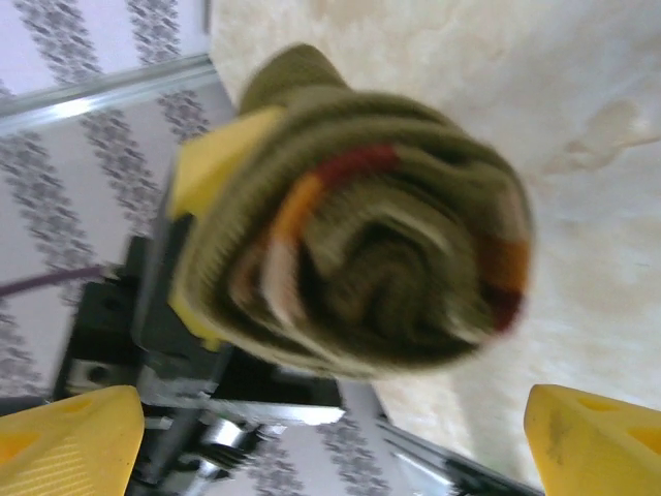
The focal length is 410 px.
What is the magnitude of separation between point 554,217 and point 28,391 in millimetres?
716

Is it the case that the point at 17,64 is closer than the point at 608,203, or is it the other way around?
the point at 608,203

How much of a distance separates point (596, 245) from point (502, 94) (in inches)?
4.09

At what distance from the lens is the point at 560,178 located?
232mm

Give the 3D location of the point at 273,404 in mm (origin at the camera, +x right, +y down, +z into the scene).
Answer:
(-19, 49, 131)

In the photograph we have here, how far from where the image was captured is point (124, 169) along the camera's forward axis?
2.296ft

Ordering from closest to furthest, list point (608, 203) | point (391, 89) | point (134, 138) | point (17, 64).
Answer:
point (608, 203) → point (391, 89) → point (17, 64) → point (134, 138)

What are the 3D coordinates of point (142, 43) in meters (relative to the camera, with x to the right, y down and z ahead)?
(-0.306, -0.339, 0.653)

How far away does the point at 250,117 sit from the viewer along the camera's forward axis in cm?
11.2

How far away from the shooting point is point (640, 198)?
20.0 cm

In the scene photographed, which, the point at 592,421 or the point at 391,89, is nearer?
the point at 592,421

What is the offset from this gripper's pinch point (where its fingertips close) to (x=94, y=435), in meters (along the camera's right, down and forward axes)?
(-0.044, -0.002, -0.020)

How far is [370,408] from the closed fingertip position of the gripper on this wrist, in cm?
70.6

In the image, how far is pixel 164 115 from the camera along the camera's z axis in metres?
0.739

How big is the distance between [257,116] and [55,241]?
0.683 metres

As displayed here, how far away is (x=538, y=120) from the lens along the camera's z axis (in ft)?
0.753

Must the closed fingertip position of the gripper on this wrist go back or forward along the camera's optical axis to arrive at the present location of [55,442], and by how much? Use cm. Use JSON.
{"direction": "back", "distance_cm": 2.9}

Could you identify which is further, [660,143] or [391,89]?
[391,89]

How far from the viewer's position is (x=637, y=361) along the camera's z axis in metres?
0.238

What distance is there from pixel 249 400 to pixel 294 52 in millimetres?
107

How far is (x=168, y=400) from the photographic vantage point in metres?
0.118

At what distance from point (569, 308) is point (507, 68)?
157 mm

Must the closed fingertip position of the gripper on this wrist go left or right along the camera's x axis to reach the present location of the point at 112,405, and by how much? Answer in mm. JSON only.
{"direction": "left", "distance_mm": 44}

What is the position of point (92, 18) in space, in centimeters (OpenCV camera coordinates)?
(-33.5, -33.0, 56.5)

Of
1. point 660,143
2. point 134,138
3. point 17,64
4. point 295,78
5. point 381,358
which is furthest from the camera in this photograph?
point 134,138

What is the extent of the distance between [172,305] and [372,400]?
707 mm

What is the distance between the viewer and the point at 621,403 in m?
0.081
